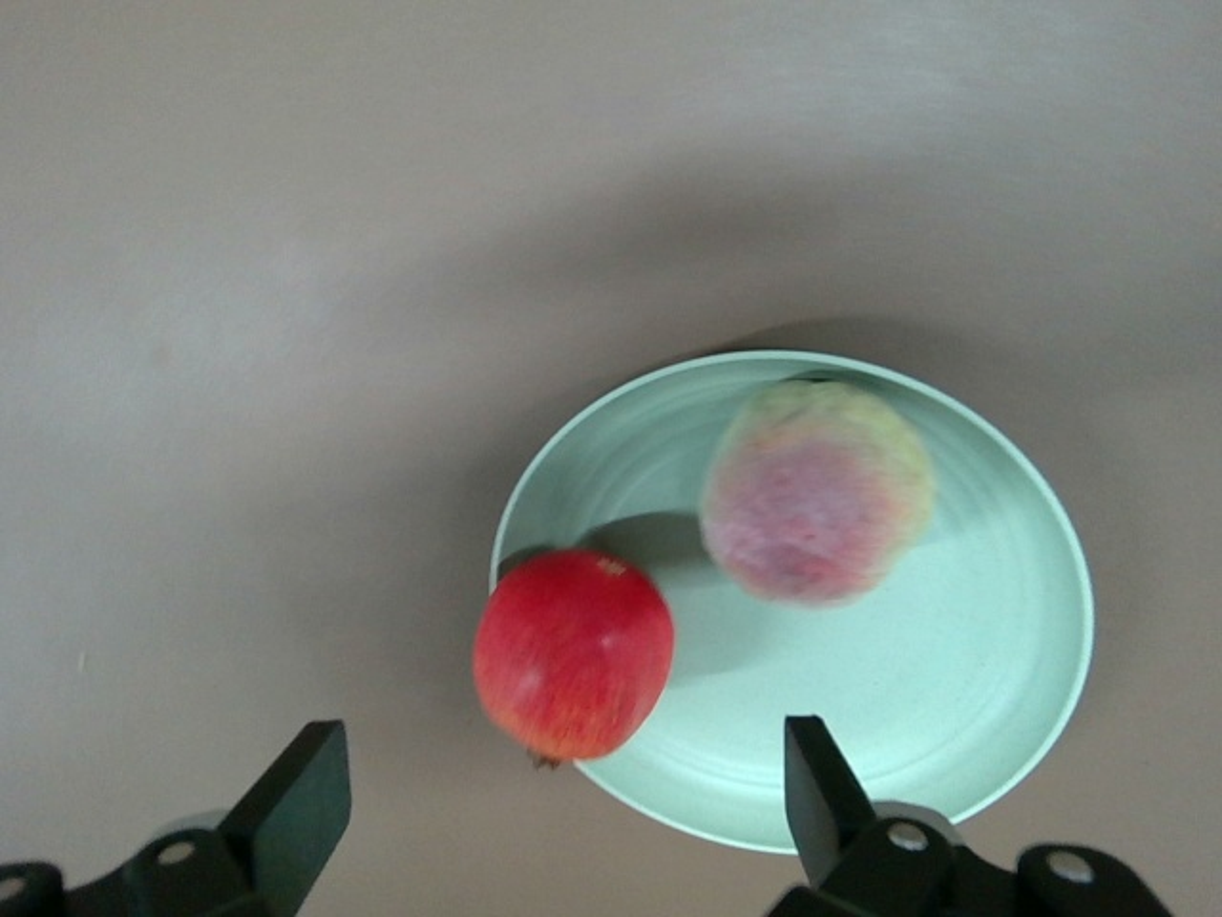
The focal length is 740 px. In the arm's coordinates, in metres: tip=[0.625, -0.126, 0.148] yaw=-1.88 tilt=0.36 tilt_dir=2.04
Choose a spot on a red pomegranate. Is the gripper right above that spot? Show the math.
Red pomegranate: pixel (573, 658)
Where the gripper would land: (681, 477)
Gap right in the image: about -0.028 m
Gap up in the image: about -0.050 m
Image right, in the arm's axes = (cos(yaw), sin(yaw)) = (cos(-1.88), sin(-1.88)) = (-0.304, -0.953)
Image up, in the arm's axes = (-sin(yaw), cos(yaw)) = (0.953, -0.304)
Move = gap right * image right + gap up * image up = -0.028 * (-0.304, -0.953) + (-0.050) * (0.953, -0.304) = (-0.039, 0.042) m
Goal = tip + move = (0.625, -0.126) + (-0.039, 0.042) = (0.586, -0.084) m
Length of the move = sqrt((-0.039)^2 + 0.042^2) = 0.057 m
Lined up (within 0.02 m)? 0.057 >= 0.02, so no
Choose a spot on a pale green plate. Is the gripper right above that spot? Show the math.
Pale green plate: pixel (993, 709)
Where the gripper would land: (681, 477)
Gap right in the image: about 0.130 m
Gap up in the image: about -0.086 m
Image right, in the arm's axes = (cos(yaw), sin(yaw)) = (cos(-1.88), sin(-1.88)) = (-0.304, -0.953)
Image up, in the arm's axes = (-sin(yaw), cos(yaw)) = (0.953, -0.304)
Move = gap right * image right + gap up * image up = 0.130 * (-0.304, -0.953) + (-0.086) * (0.953, -0.304) = (-0.121, -0.098) m
Goal = tip + move = (0.625, -0.126) + (-0.121, -0.098) = (0.504, -0.224) m
Length of the move = sqrt((-0.121)^2 + (-0.098)^2) = 0.156 m
Lined up (within 0.02 m)? 0.156 >= 0.02, so no
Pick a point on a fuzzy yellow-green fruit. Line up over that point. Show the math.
Fuzzy yellow-green fruit: pixel (816, 491)
Where the gripper would land: (681, 477)
Gap right in the image: about 0.052 m
Gap up in the image: about 0.022 m
Image right, in the arm's axes = (cos(yaw), sin(yaw)) = (cos(-1.88), sin(-1.88)) = (-0.304, -0.953)
Image up, in the arm's axes = (-sin(yaw), cos(yaw)) = (0.953, -0.304)
Move = gap right * image right + gap up * image up = 0.052 * (-0.304, -0.953) + 0.022 * (0.953, -0.304) = (0.005, -0.056) m
Goal = tip + move = (0.625, -0.126) + (0.005, -0.056) = (0.630, -0.182) m
Length of the move = sqrt(0.005^2 + (-0.056)^2) = 0.056 m
Lined up before the move (within 0.02 m)? 0.056 >= 0.02, so no
